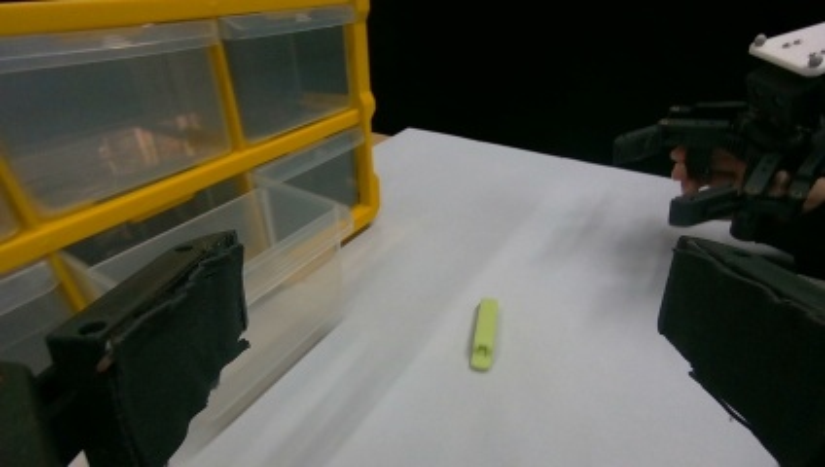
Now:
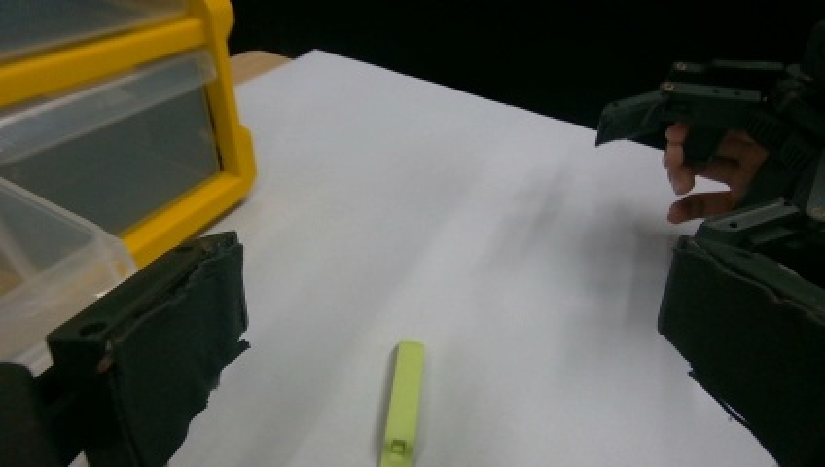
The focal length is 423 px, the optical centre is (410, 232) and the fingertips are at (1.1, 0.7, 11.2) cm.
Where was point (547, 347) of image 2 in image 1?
[585, 306]
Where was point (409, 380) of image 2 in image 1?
[488, 317]
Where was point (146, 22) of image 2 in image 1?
[330, 113]
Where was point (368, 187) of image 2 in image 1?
[455, 214]
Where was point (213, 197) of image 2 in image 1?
[352, 220]
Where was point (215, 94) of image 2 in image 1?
[360, 153]
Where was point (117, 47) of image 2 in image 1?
[316, 128]
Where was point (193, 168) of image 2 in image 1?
[341, 202]
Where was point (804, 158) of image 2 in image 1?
[755, 160]
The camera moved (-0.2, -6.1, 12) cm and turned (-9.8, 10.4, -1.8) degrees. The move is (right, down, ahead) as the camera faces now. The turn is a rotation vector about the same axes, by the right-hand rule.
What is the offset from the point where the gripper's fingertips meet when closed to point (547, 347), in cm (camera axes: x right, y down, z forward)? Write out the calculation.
Same point in image 1: (585, 306)
Lens distortion: small
Corrected for the turn = (585, 306) rotated by (9.8, -10.4, 1.8) degrees = (497, 235)
Shift in y = 235 - 347 = -112 px
Pixels from centre = 235 - 232 = 3 px
Depth = (focal length · move down - pixels from centre · move ahead) / shift = (423 · (-6.1) - 3 · 12) / (-112) = (-2580.3 - 36) / (-112) = -2616.3 / (-112) = 23.4 cm
Right of the camera = (x - centre x) · depth / focal length = (547 - 410) · 23.4 / 423 = 7.6 cm
Down from the camera = (y - centre y) · depth / focal length = (347 - 232) · 23.4 / 423 = 6.4 cm
Offset = (right, down, depth) - fingertips = (7.6, 6.4, 23.4) - (1.1, 0.7, 11.2) = (6.5, 5.7, 12.2) cm
Would closing now pinch that exact spot? no
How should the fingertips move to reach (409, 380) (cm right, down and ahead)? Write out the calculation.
Same point in image 1: (488, 317)
Lens distortion: small
Corrected for the turn = (488, 317) rotated by (9.8, -10.4, 1.8) degrees = (408, 244)
Shift in y = 244 - 380 = -136 px
Pixels from centre = 244 - 232 = 12 px
Depth = (focal length · move down - pixels from centre · move ahead) / shift = (423 · (-6.1) - 12 · 12) / (-136) = (-2580.3 - 144) / (-136) = -2724.3 / (-136) = 20.0 cm
Right of the camera = (x - centre x) · depth / focal length = (409 - 410) · 20.0 / 423 = 0.0 cm
Down from the camera = (y - centre y) · depth / focal length = (380 - 232) · 20.0 / 423 = 7.0 cm
Offset = (right, down, depth) - fingertips = (0.0, 7.0, 20.0) - (1.1, 0.7, 11.2) = (-1.1, 6.3, 8.8) cm
Would closing now pinch that exact spot? no
